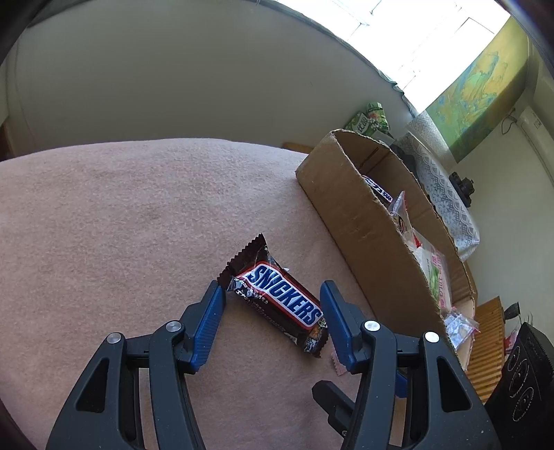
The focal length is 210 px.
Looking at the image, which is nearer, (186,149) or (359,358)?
(359,358)

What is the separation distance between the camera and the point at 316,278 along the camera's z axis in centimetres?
16.0

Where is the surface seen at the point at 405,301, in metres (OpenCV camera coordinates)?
(0.102, 0.055, 0.135)

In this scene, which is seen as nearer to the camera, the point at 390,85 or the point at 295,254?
the point at 295,254

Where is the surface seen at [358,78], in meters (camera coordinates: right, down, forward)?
(0.294, -0.518, 0.550)

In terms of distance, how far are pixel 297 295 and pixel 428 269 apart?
0.14 metres

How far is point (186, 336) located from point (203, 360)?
0.043 feet

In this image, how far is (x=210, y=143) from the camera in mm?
182

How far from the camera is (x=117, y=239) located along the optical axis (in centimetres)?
10.4

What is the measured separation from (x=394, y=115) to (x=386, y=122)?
207 mm

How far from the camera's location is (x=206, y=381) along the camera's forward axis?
0.295 ft

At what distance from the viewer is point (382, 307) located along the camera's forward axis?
157 millimetres

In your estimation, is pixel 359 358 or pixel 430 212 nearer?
pixel 359 358

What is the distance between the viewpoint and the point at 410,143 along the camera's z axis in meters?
0.92

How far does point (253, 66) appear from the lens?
432 millimetres

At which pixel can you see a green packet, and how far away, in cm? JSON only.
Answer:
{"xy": [371, 119], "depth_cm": 64.6}

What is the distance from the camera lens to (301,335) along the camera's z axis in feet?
0.39

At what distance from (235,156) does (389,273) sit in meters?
0.17
